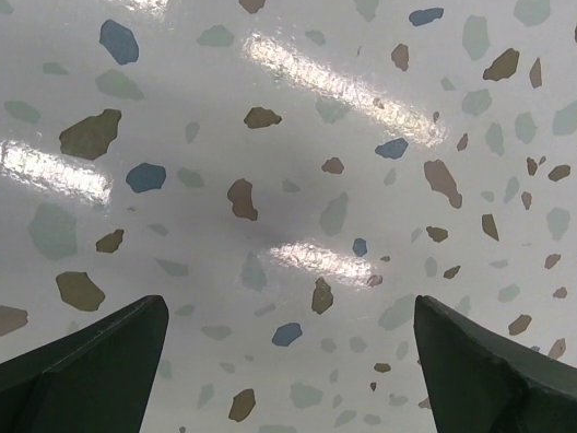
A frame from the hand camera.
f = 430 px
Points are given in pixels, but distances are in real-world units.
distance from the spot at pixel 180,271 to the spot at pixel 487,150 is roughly 16 centimeters
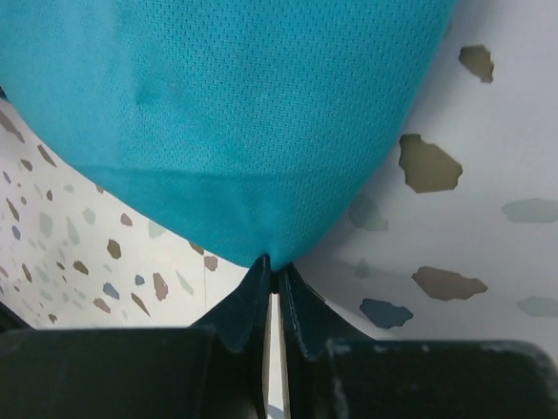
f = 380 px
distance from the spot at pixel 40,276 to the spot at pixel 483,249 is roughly 33 centimeters
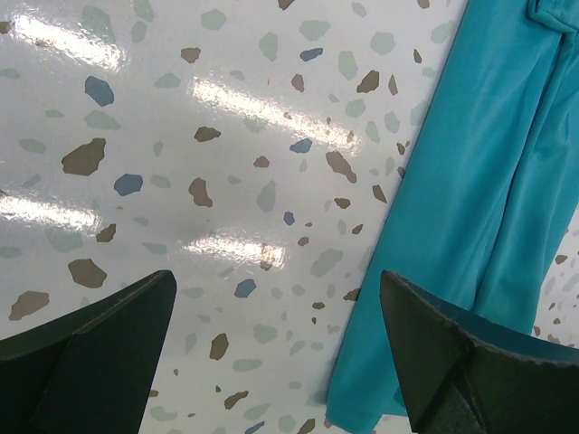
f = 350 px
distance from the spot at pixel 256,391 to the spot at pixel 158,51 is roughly 24 centimeters
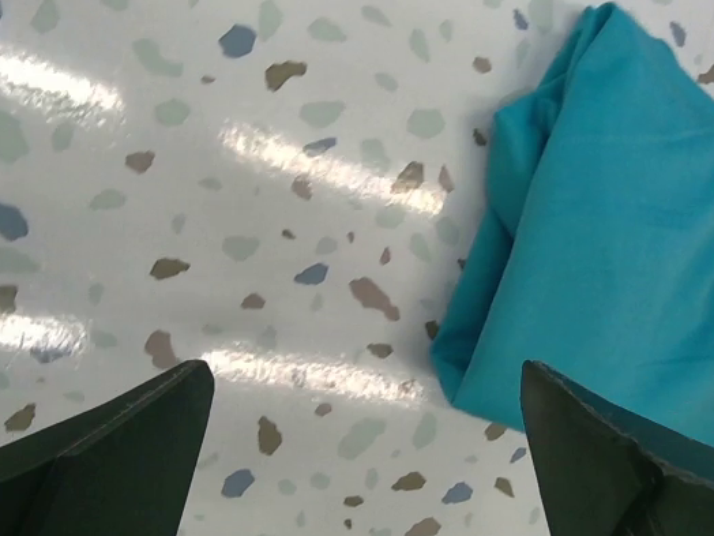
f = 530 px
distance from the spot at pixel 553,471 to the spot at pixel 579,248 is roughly 14 centimeters
